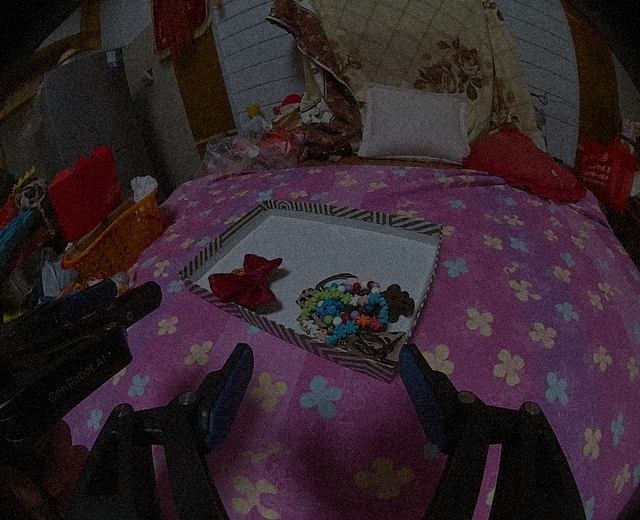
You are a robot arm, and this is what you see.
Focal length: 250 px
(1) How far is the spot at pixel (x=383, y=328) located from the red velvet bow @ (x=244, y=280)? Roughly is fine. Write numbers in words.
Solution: one hundred seventy-four millimetres
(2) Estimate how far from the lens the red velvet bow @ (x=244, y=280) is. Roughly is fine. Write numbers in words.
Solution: two hundred ninety-four millimetres
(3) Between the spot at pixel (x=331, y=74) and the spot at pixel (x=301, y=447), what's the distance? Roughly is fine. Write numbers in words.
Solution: one thousand sixty-three millimetres
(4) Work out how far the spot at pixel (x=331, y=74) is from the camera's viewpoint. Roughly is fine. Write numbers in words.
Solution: six hundred eighty-five millimetres
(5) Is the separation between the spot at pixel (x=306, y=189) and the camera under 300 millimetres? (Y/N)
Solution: N
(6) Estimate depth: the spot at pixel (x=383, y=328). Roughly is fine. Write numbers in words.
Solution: two hundred fifty-three millimetres
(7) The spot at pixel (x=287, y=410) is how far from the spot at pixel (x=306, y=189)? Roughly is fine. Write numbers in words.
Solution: four hundred ninety-eight millimetres
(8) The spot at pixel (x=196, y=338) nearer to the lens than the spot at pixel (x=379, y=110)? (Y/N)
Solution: Y
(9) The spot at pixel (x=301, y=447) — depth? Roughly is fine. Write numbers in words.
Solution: one hundred seventy-nine millimetres
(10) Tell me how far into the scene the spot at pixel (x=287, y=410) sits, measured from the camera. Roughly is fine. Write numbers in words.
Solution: two hundred six millimetres
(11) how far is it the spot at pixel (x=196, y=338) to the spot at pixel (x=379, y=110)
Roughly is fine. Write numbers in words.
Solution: nine hundred sixty millimetres
